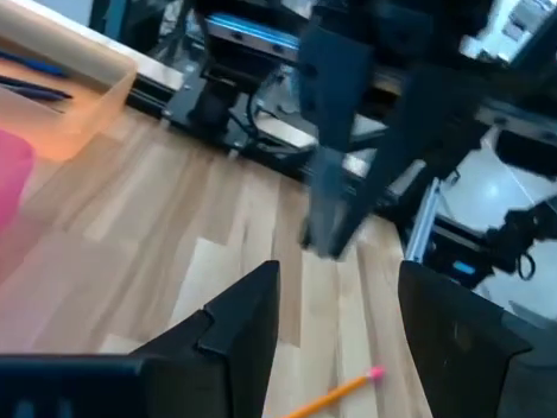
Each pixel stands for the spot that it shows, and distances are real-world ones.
Operator: What distance is there between the point at <449, 140> and the point at <309, 279>? Roughly is fine. Spell it out.
Robot: thirty-four centimetres
Operator: What distance is there between the point at <291, 360> and the point at <443, 221>? Roughly is fine. Spell it out.
Robot: forty-six centimetres
Operator: What distance is there between the point at <415, 112> and the point at <70, 149>? Roughly is fine. Spell it out.
Robot: forty centimetres
Operator: In this picture, how far from the camera is the point at <449, 140>? Roughly is fine. Spell it out.
Robot: sixteen centimetres
Operator: Tell me the distance from the viewpoint to the point at <443, 221>. Roughly is fine. Spell it out.
Robot: seventy-one centimetres
Operator: How much further away from here is the point at <309, 279> than the point at <291, 360>? Roughly is fine. Spell it out.
Robot: ten centimetres
